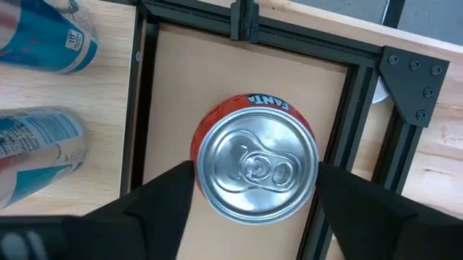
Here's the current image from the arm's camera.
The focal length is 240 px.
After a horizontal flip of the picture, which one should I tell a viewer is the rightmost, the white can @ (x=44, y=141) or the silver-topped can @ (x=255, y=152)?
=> the white can
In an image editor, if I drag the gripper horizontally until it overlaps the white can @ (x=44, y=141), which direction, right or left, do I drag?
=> left
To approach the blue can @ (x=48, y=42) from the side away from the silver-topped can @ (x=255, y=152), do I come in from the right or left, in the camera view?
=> left
